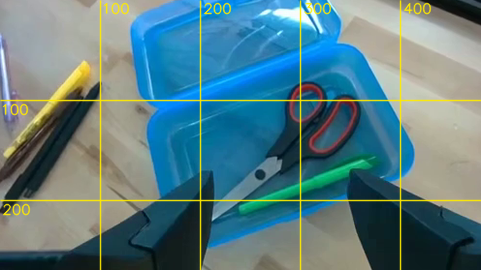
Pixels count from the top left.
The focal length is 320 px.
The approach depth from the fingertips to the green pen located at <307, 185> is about 15.7 cm.
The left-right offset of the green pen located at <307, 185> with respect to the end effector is 3.3 cm right.
